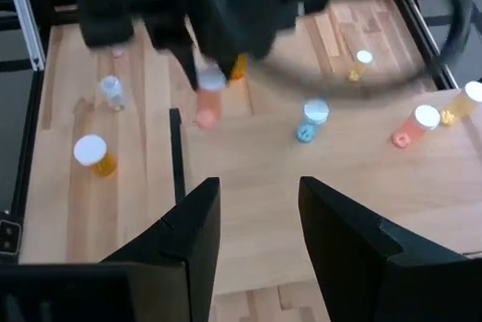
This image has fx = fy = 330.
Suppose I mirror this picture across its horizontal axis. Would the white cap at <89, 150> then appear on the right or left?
left

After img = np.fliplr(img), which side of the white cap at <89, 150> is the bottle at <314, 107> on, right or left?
left

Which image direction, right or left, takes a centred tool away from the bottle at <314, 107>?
left

